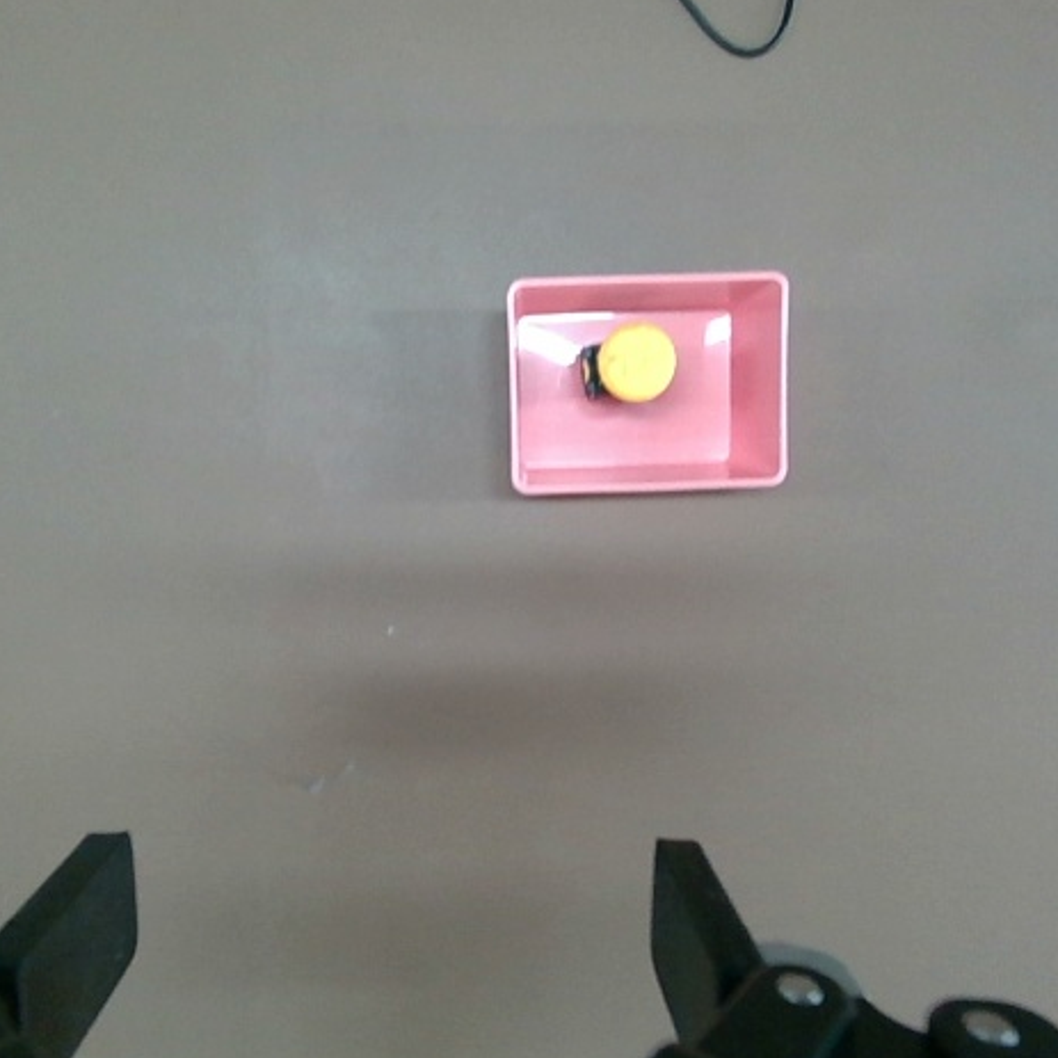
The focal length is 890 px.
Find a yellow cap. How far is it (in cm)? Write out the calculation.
Pixel: (634, 359)
Edges: (597, 362), (675, 362)
Apparent span = 675 - 597 = 78 px
Actual span ~ 3.9 cm
Depth = focal length * actual span / apparent span = 890 * 3.9 / 78 = 44.5 cm
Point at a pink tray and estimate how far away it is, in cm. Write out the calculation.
Pixel: (711, 435)
Edges: (509, 387), (783, 380)
Apparent span = sqrt((783 - 509)**2 + (387 - 380)**2) = 274 px
Actual span ~ 15.1 cm
Depth = focal length * actual span / apparent span = 890 * 15.1 / 274 = 49.0 cm
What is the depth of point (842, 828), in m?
0.56
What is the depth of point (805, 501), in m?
0.53
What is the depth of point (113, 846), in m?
0.14
